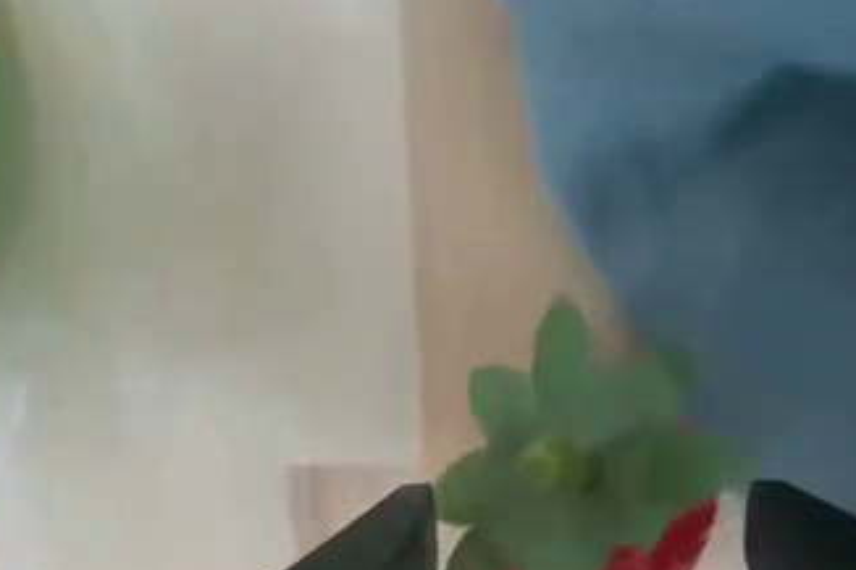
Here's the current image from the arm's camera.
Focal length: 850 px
How would the gripper need to translate, in its own coordinates, for its tips to touch the strawberry located at (584, 529)?
Answer: 0.001 m to the left, 0.002 m down, 0.001 m back
